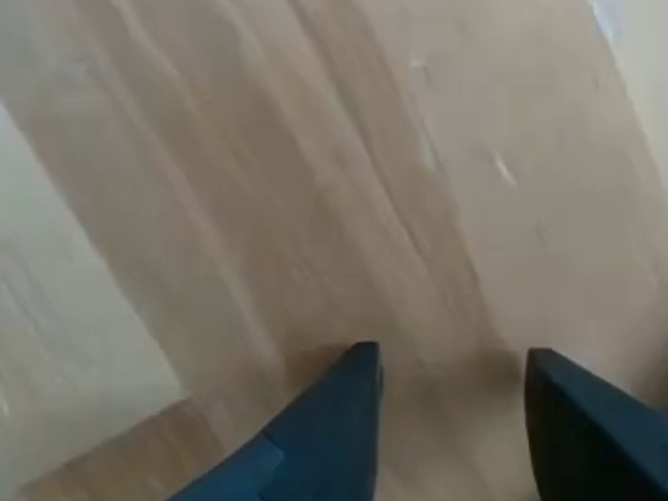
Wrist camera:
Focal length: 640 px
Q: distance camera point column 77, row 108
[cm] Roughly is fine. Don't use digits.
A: nine centimetres
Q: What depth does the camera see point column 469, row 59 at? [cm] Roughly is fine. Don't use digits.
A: nine centimetres
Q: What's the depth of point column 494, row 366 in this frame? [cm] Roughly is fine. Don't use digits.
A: eleven centimetres
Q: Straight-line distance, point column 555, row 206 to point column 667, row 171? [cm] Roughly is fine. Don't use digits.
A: two centimetres
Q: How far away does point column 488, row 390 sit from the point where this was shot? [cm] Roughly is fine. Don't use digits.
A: eleven centimetres
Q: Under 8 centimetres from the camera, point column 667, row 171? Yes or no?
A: no
